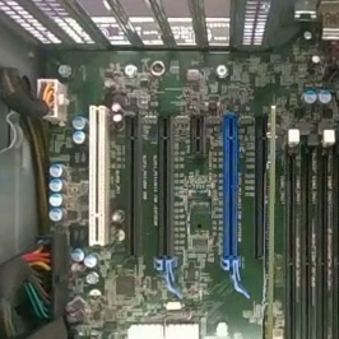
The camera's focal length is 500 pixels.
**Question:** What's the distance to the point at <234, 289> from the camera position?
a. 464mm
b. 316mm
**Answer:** b.

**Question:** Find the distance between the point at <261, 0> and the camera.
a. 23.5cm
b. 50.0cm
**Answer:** a.

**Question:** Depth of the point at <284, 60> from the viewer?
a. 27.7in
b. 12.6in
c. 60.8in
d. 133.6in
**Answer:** b.

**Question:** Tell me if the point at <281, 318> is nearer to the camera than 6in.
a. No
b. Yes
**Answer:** a.

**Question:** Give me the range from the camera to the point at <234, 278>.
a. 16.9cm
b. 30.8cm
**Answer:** b.

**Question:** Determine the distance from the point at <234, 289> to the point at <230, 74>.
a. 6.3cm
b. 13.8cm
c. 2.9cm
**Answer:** b.

